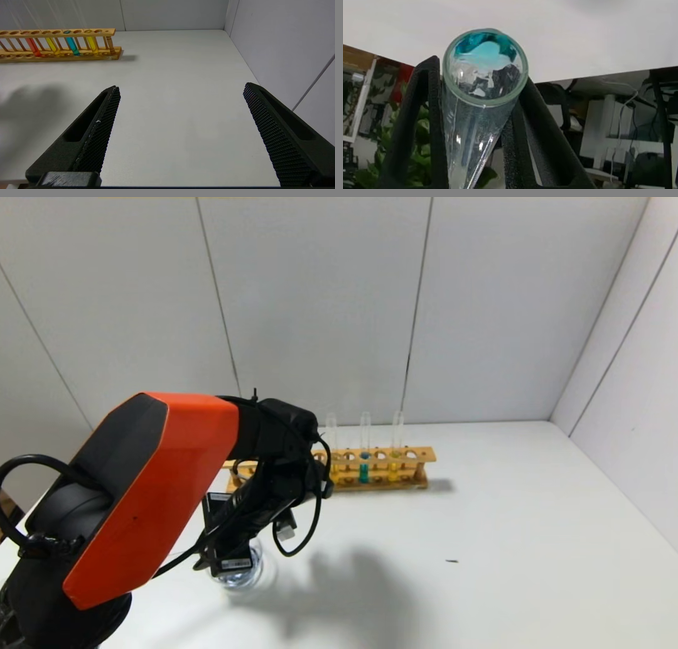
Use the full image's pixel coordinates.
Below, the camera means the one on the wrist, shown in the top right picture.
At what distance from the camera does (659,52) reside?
0.943 ft

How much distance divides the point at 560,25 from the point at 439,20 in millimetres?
102

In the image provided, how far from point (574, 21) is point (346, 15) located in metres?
0.219

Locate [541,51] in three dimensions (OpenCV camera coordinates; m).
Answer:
(0.025, -0.038, 0.342)

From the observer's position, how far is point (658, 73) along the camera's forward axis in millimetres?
372

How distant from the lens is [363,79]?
8.406 ft

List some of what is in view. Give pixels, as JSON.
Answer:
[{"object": "clear test tube", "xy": [471, 139]}]

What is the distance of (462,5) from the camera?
0.272 metres

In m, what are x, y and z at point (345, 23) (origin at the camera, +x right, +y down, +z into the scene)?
(-0.176, -0.076, 0.375)

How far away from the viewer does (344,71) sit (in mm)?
2519

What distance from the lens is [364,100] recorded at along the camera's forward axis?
256.7 cm

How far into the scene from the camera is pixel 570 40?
298 mm

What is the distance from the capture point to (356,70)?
239.2 centimetres
